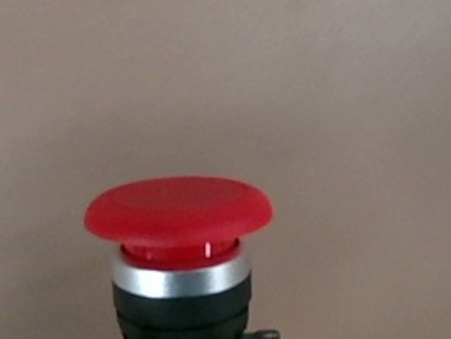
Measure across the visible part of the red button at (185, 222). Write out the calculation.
Physical size ~ 4.0 cm
Opposite edges: (86, 222), (266, 222)
Size in pixels = 266 - 86 = 180 px
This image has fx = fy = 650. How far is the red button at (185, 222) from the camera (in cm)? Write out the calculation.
Depth = focal length * physical size / size in pixels = 650 * 4.0 / 180 = 14.4 cm
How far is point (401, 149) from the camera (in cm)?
33.8
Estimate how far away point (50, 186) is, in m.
0.342
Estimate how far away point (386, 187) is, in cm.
34.1
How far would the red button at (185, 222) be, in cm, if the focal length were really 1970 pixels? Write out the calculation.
Depth = focal length * physical size / size in pixels = 1970 * 4.0 / 180 = 43.8 cm
